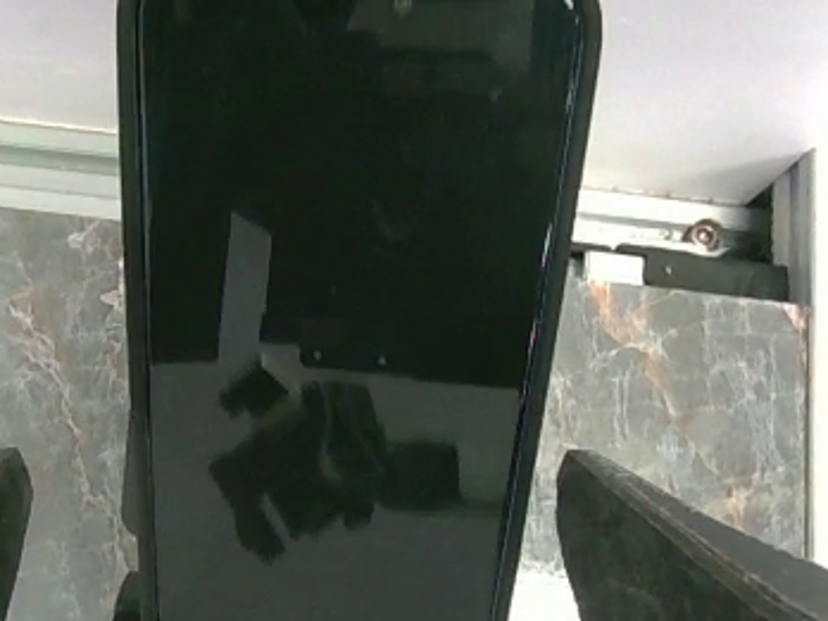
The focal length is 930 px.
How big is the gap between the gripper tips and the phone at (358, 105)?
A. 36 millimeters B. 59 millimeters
B. 59 millimeters
